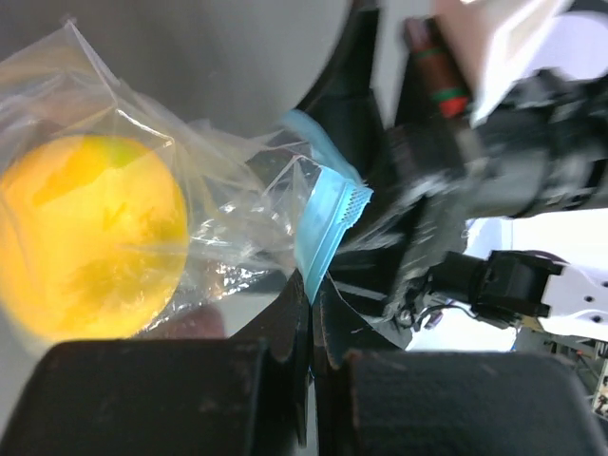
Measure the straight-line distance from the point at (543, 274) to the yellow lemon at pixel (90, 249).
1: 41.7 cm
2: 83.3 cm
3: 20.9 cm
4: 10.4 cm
1
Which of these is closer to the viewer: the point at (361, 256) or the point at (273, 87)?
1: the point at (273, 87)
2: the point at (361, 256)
2
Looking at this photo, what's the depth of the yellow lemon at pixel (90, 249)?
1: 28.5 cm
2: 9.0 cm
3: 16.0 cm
3
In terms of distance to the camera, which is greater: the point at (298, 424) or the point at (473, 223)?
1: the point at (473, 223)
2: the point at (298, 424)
1
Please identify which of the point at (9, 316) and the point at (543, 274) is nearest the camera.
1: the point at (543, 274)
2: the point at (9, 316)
2
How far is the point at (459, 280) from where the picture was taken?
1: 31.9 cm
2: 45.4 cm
2
